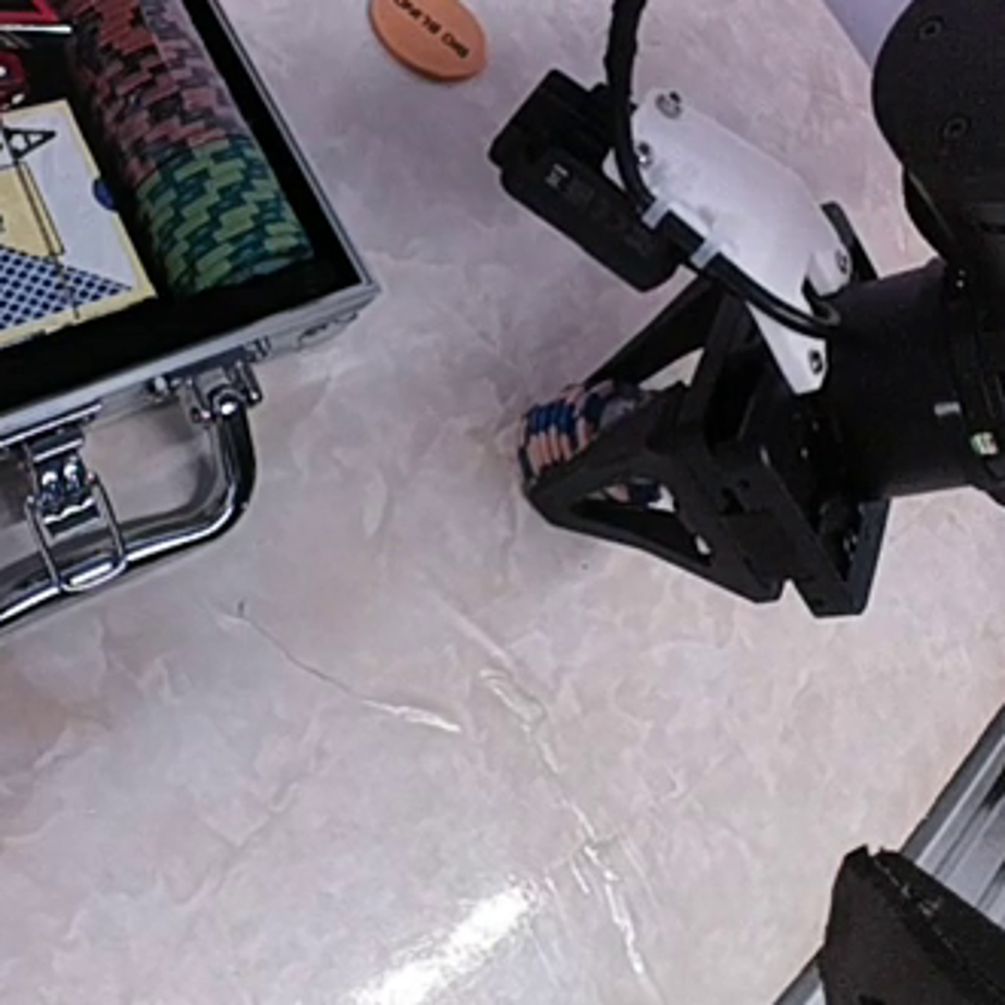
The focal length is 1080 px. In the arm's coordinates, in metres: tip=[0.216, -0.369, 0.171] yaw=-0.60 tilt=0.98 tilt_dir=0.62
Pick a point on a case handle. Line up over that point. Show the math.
Case handle: pixel (89, 546)
Going straight down, the gripper lands at: (64, 897)
Offset right in the picture ≈ 0.000 m
Offset up in the picture ≈ 0.083 m
Picture right, in the arm's axes = (cos(yaw), sin(yaw)) = (cos(-0.60), sin(-0.60)) = (0.825, -0.565)
Picture up, in the arm's axes = (-sin(yaw), cos(yaw)) = (0.565, 0.825)
Move = offset right · picture right + offset up · picture up = 0.000 · (0.825, -0.565) + 0.083 · (0.565, 0.825) = (0.047, 0.068) m
Goal = tip + move = (0.216, -0.369) + (0.047, 0.068) = (0.263, -0.301) m
Length of the move = √(0.047² + 0.068²) = 0.083 m
Already lined up (within 0.02 m)? 0.083 ≥ 0.02, so no
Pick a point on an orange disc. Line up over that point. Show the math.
Orange disc: pixel (427, 28)
Going straight down, the gripper lands at: (64, 897)
Offset right in the picture ≈ 0.107 m
Offset up in the picture ≈ 0.301 m
Picture right, in the arm's axes = (cos(yaw), sin(yaw)) = (cos(-0.60), sin(-0.60)) = (0.825, -0.565)
Picture up, in the arm's axes = (-sin(yaw), cos(yaw)) = (0.565, 0.825)
Move = offset right · picture right + offset up · picture up = 0.107 · (0.825, -0.565) + 0.301 · (0.565, 0.825) = (0.258, 0.188) m
Goal = tip + move = (0.216, -0.369) + (0.258, 0.188) = (0.474, -0.181) m
Length of the move = √(0.258² + 0.188²) = 0.319 m
Already lined up (within 0.02 m)? 0.319 ≥ 0.02, so no
